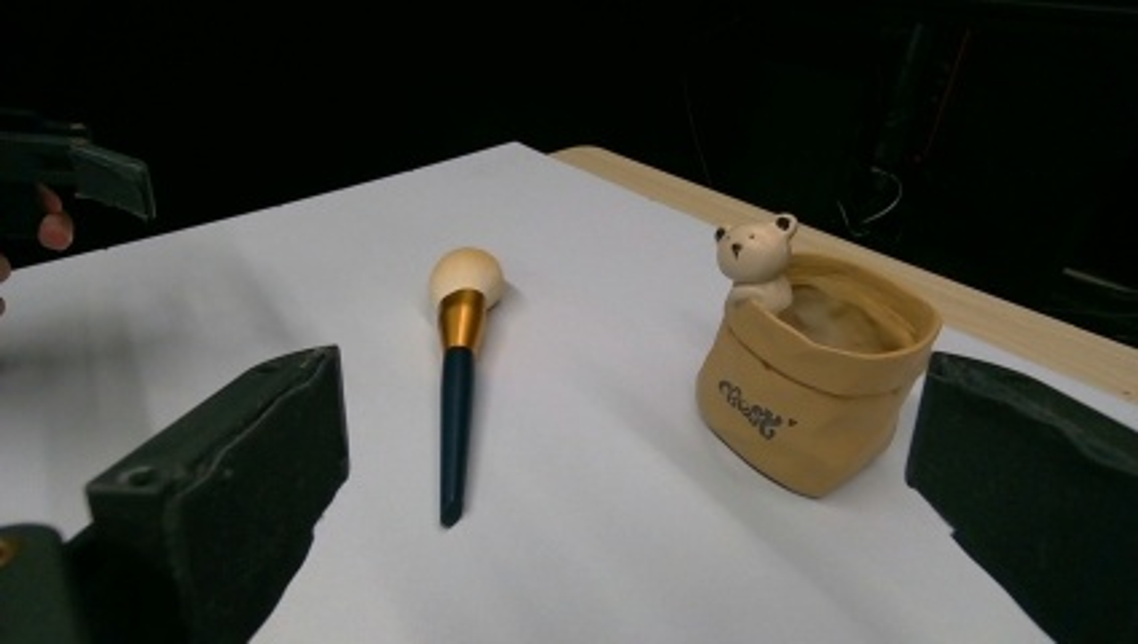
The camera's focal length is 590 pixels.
Prompt: For my lab report, what is the width of the tan bag-shaped holder near (811, 368)? Give it in inches. A rough figure will do. Tell me briefly.
Response: Something like 3 in.

Prompt: Estimate how far from the lens the tan bag-shaped holder near (811, 368) is. Give it in inches. A rough figure will do. Answer in a sentence.
Response: I'd estimate 8 in.

Prompt: How far away does the makeup brush near (468, 285) sit from the point where this was shot? Give it in inches. A rough figure will do. Tell me briefly.
Response: Estimated at 13 in.

